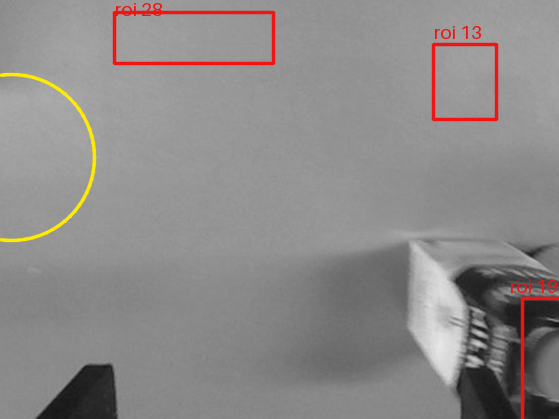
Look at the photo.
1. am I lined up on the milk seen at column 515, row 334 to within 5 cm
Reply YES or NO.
NO.
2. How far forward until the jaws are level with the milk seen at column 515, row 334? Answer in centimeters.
Approximately 10.5 cm.
